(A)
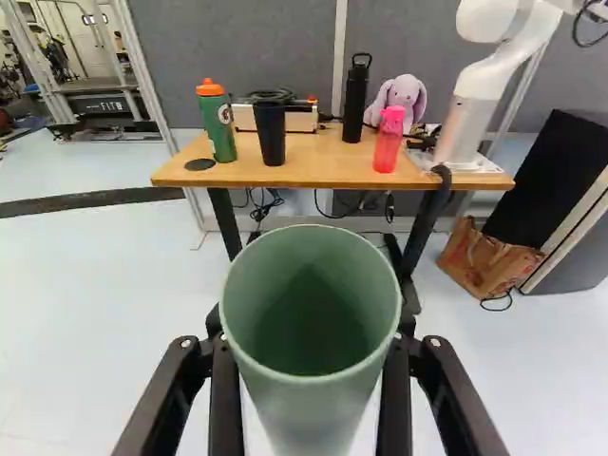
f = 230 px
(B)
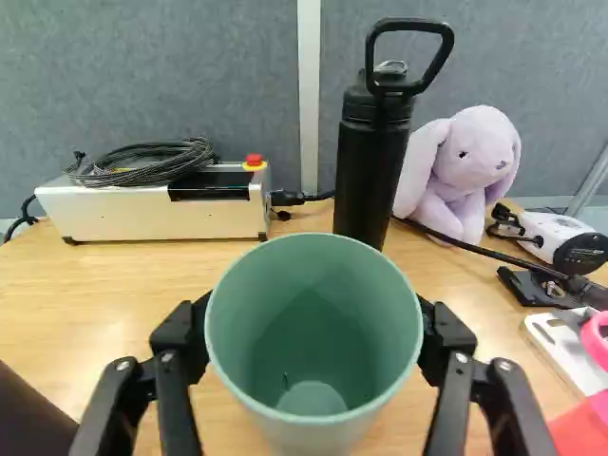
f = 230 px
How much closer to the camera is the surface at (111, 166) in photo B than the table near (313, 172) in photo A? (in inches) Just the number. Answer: 11.5
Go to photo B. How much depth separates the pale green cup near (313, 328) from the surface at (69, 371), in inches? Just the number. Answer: 2.1
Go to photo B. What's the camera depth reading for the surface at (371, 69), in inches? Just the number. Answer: 6.8
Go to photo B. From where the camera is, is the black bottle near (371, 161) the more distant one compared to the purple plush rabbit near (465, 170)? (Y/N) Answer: N
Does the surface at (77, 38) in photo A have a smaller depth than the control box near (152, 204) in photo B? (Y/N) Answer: N
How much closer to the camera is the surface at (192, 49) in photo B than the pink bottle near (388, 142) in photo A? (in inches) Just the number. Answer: 8.4
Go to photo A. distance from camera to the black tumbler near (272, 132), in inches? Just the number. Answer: 25.5
